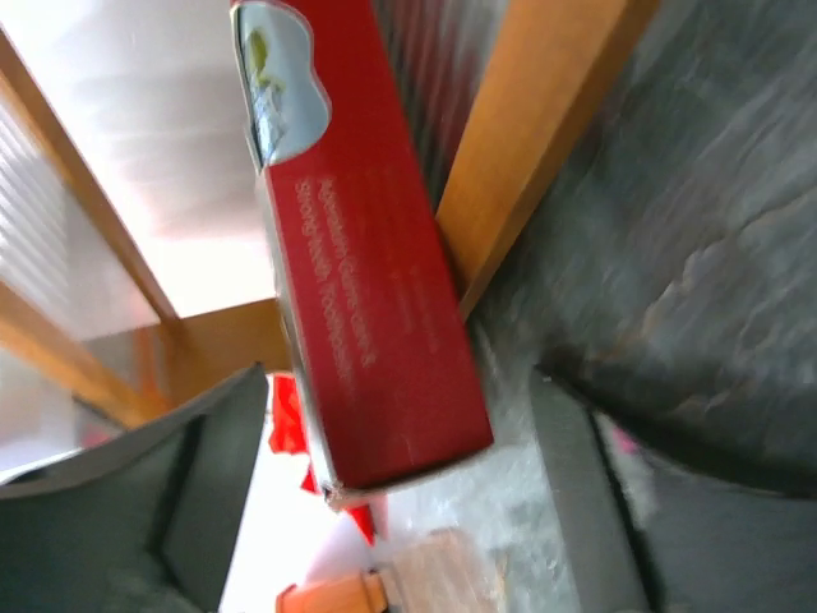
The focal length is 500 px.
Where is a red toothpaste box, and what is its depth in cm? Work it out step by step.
Position in the image: (389, 392)
Opposite edges: (274, 256), (434, 224)
Apparent size = sqrt((434 - 274)**2 + (256 - 224)**2) = 163 px
Physical size ~ 4.1 cm
Depth = focal length * physical size / apparent size = 500 * 4.1 / 163 = 12.6 cm
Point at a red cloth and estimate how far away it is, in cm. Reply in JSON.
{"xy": [287, 439], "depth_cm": 66.0}
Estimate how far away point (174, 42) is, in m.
0.297
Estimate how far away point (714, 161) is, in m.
0.082
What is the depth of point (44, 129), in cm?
24.0
